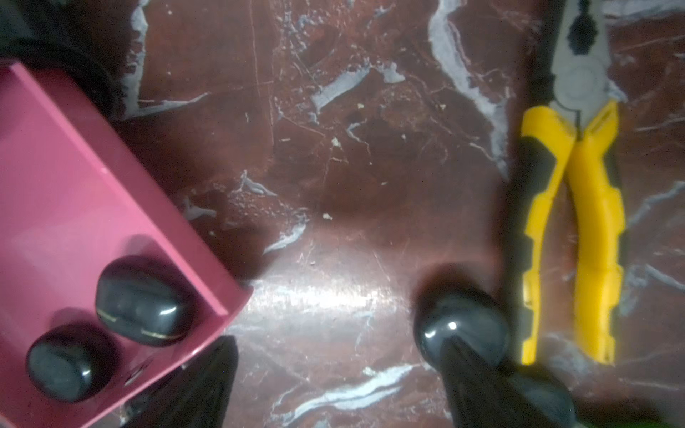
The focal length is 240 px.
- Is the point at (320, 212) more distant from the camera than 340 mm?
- No
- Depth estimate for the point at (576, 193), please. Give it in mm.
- The camera is 116 mm from the point at (576, 193).
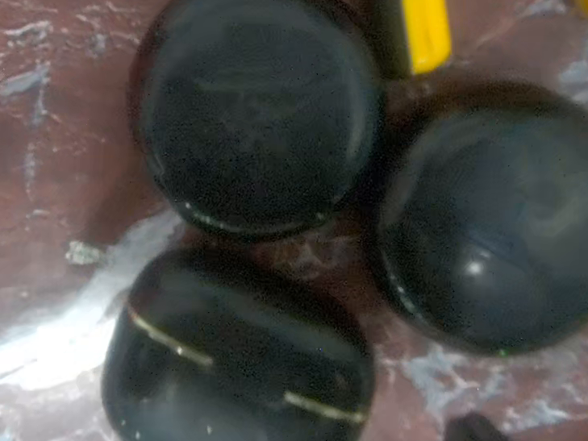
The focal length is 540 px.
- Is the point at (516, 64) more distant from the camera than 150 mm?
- No
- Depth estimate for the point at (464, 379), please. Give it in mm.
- The camera is 140 mm from the point at (464, 379).
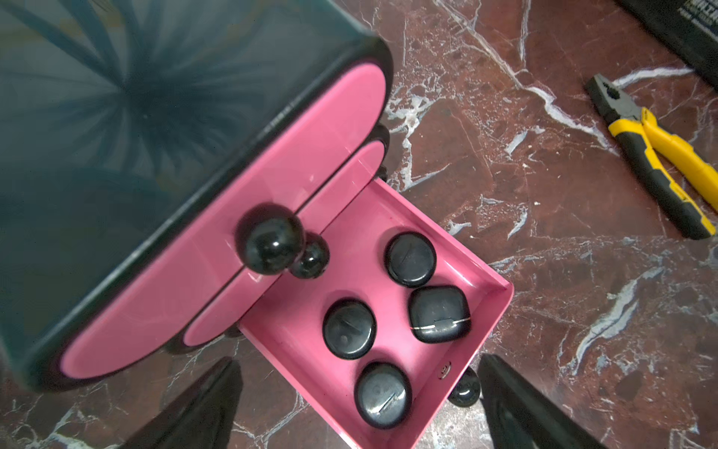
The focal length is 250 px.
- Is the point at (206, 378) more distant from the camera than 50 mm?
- Yes
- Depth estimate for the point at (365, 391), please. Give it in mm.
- The camera is 207 mm from the point at (365, 391).
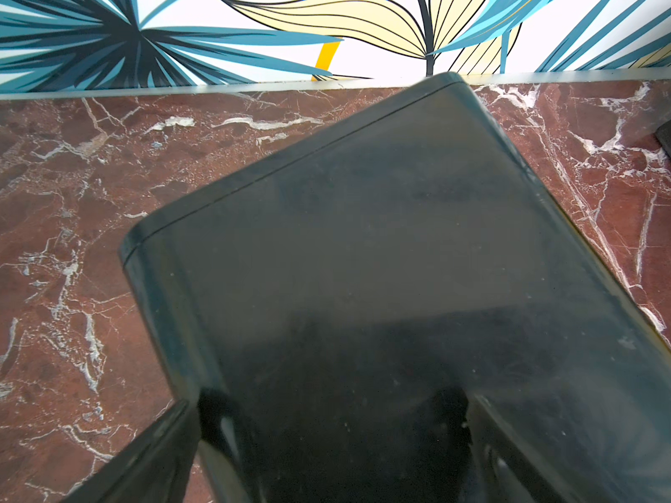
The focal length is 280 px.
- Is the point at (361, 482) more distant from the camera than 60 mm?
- Yes
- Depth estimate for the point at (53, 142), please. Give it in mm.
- The camera is 310 mm from the point at (53, 142).
